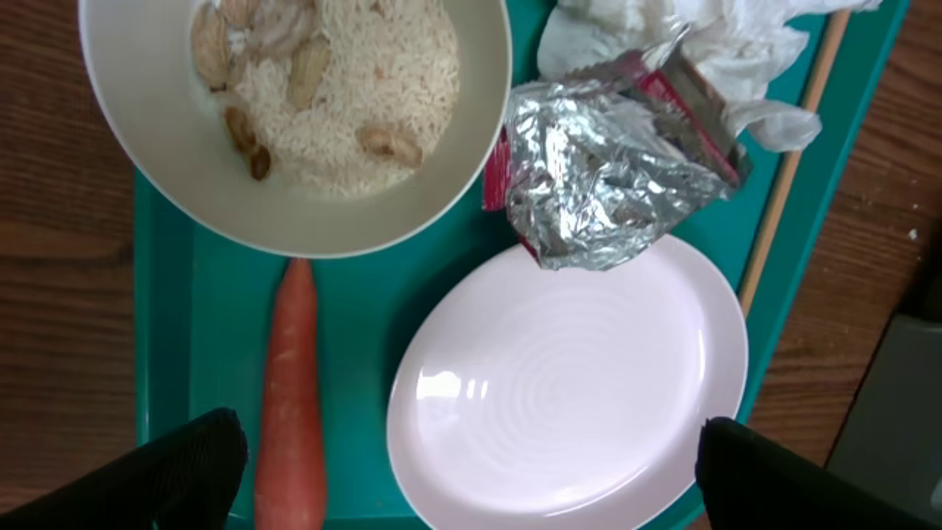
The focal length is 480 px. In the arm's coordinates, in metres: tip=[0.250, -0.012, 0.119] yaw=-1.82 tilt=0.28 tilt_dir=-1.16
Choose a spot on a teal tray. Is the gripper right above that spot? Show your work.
Teal tray: pixel (203, 278)
Going straight down, the gripper lands at: (408, 264)
Offset right in the picture ≈ -0.083 m
Offset up in the picture ≈ -0.002 m
Picture right, in the arm's axes = (cos(yaw), sin(yaw)) = (cos(-1.82), sin(-1.82)) = (-0.247, -0.969)
Picture up, in the arm's axes = (-sin(yaw), cos(yaw)) = (0.969, -0.247)
Move = offset right × picture right + offset up × picture up = -0.083 × (-0.247, -0.969) + (-0.002) × (0.969, -0.247) = (0.019, 0.081) m
Target = tip + move = (0.250, -0.012) + (0.019, 0.081) = (0.269, 0.069) m
Distance to move = √(0.019² + 0.081²) = 0.083 m
Lined up (within 0.02 m)? 0.083 ≥ 0.02, so no
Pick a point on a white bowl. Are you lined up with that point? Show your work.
White bowl: pixel (136, 30)
Going straight down, the gripper lands at: (408, 264)
Offset right in the picture ≈ -0.081 m
Offset up in the picture ≈ 0.086 m
Picture right, in the arm's axes = (cos(yaw), sin(yaw)) = (cos(-1.82), sin(-1.82)) = (-0.247, -0.969)
Picture up, in the arm's axes = (-sin(yaw), cos(yaw)) = (0.969, -0.247)
Move = offset right × picture right + offset up × picture up = -0.081 × (-0.247, -0.969) + 0.086 × (0.969, -0.247) = (0.103, 0.057) m
Target = tip + move = (0.250, -0.012) + (0.103, 0.057) = (0.353, 0.045) m
Distance to move = √(0.103² + 0.057²) = 0.118 m
Lined up (within 0.02 m)? 0.118 ≥ 0.02, so no
